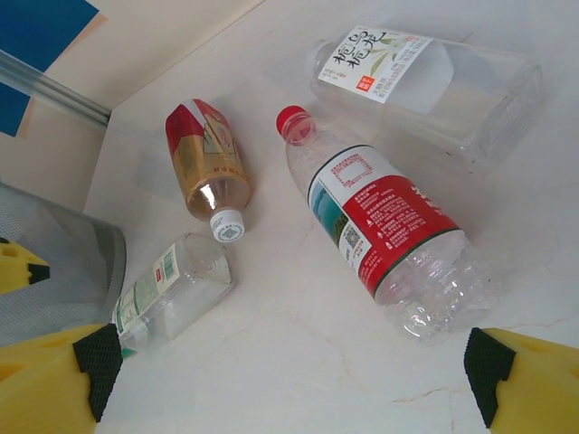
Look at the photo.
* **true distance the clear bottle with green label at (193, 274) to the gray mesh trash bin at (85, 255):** 25.8 cm
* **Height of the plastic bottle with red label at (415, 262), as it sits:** 5.9 cm
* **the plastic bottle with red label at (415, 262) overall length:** 22.3 cm
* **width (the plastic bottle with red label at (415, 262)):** 6.1 cm
